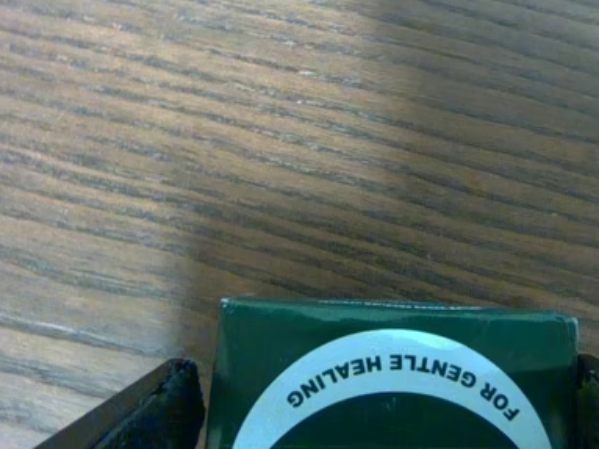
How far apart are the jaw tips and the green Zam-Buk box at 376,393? Measured from the fingertips, the green Zam-Buk box is 0.013 m away.
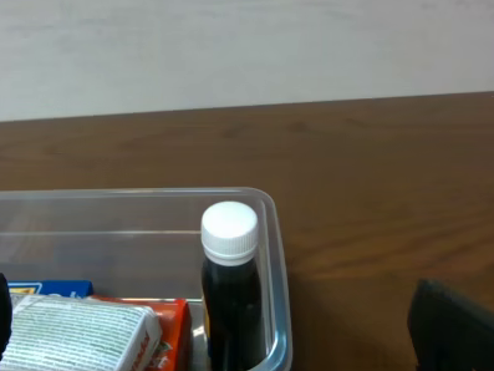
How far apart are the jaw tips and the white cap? Measured from the fingertips, the white cap is 0.104 m away.
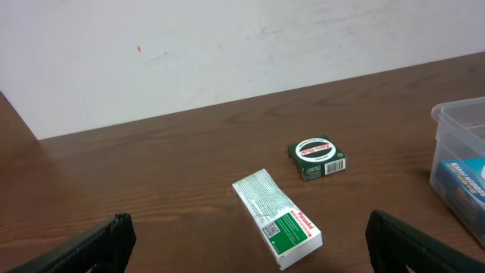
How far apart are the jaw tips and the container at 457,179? Measured from the fingertips, the container at 457,179 is 0.264 m away.
